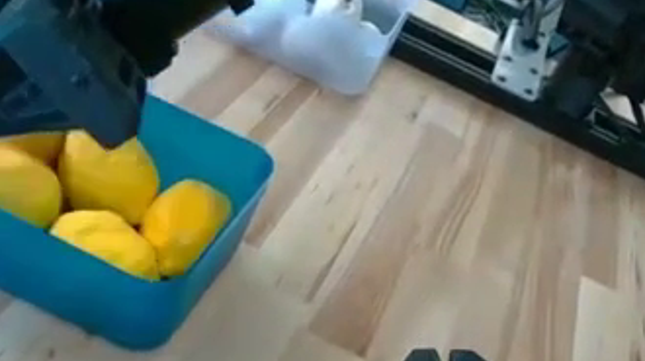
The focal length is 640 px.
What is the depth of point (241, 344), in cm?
35.5
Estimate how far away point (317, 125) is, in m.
0.522
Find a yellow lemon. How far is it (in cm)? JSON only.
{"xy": [188, 211], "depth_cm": 34.3}
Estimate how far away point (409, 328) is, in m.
0.406
